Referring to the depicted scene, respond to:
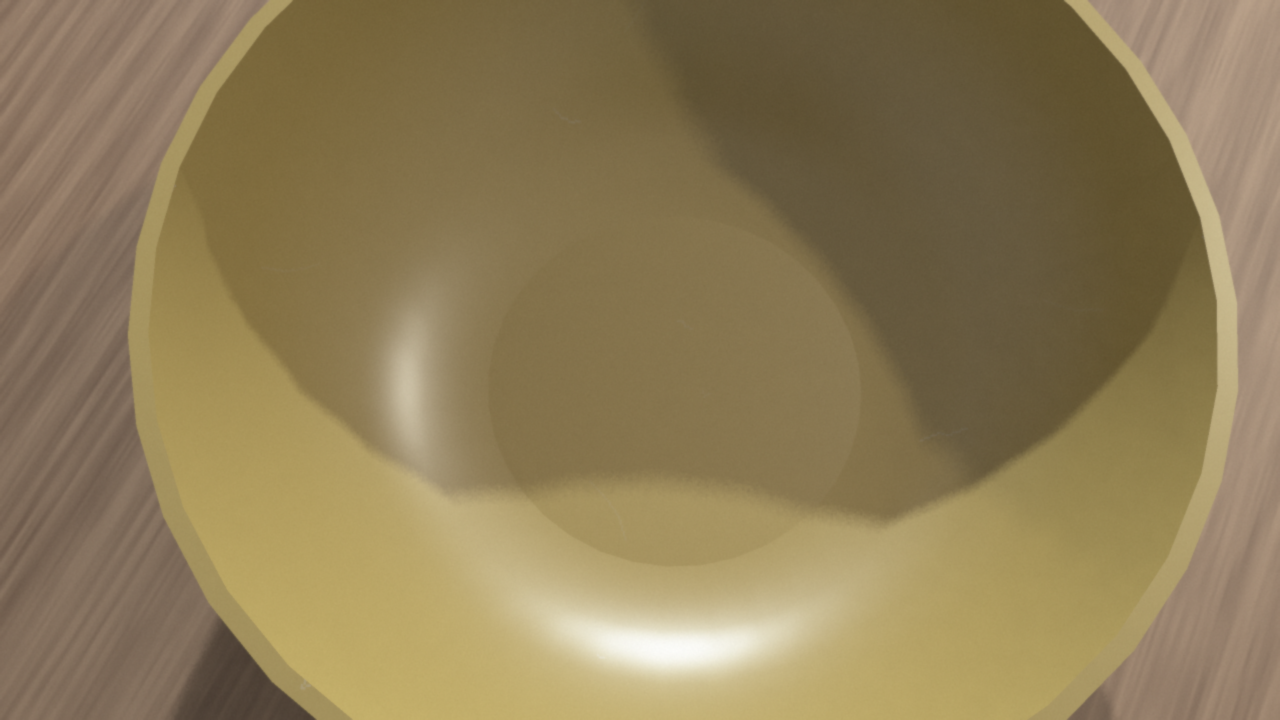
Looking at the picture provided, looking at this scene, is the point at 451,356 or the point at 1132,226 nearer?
the point at 1132,226

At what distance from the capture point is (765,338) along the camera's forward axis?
0.268 meters

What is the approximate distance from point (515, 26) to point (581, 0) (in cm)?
1.3

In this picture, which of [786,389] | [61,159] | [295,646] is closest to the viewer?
[295,646]

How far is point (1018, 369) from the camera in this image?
0.253 m

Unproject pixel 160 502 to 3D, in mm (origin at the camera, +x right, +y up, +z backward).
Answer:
(-68, -20, -207)

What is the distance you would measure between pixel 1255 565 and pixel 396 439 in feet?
0.505

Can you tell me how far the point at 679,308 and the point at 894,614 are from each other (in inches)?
2.73

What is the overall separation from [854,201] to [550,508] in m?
0.082

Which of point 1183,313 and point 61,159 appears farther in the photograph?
point 61,159

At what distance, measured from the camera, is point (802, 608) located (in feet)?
0.811

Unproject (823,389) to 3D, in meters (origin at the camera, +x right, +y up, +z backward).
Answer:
(0.034, -0.005, -0.265)

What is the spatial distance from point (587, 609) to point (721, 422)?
0.137 feet

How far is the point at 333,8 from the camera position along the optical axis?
245 millimetres

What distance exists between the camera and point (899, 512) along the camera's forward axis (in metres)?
0.254

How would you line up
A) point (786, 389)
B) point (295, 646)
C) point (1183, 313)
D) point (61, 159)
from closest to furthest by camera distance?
point (295, 646)
point (1183, 313)
point (786, 389)
point (61, 159)

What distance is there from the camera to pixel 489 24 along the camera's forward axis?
0.868ft

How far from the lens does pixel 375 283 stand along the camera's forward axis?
0.857 feet

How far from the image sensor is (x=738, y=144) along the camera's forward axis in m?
0.278

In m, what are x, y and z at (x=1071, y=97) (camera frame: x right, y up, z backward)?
(0.073, 0.045, -0.246)

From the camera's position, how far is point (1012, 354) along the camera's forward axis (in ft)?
0.836

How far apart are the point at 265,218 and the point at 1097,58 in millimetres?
141

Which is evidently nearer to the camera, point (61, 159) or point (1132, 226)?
point (1132, 226)
